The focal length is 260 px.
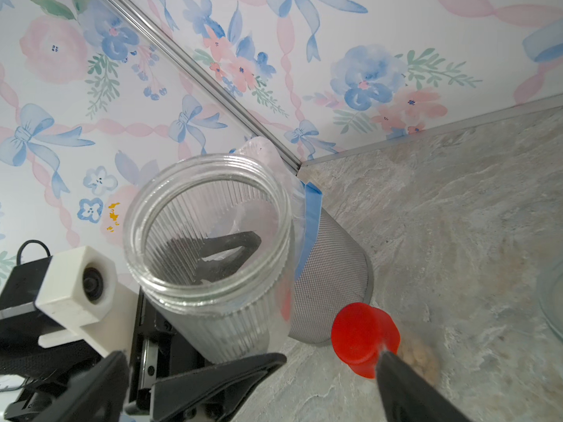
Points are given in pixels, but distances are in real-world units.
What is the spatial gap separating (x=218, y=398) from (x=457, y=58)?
56.5 cm

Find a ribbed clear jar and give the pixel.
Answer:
(221, 326)

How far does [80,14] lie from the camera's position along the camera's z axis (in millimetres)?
630

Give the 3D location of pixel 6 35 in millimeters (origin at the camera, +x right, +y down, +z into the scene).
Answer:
(-633, -378, 544)

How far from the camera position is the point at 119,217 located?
66.2cm

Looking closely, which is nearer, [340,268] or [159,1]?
[340,268]

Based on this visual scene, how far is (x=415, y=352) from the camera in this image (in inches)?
13.69

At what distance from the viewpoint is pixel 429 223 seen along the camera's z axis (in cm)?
45.9

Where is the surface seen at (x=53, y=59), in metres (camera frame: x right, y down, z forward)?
(-0.562, -0.347, 0.593)

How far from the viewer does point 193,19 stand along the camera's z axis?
644 millimetres

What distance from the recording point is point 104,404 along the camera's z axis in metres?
0.074

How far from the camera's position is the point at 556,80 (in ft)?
1.415

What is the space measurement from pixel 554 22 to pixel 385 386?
0.513 meters

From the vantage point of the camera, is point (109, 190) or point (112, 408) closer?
point (112, 408)

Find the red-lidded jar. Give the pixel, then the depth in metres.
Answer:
(363, 338), 0.293 metres

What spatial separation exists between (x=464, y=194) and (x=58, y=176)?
845 millimetres

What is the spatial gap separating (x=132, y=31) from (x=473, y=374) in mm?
981

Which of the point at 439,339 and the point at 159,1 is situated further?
the point at 159,1

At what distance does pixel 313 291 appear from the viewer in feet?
1.290

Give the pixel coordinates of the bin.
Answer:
(335,273)
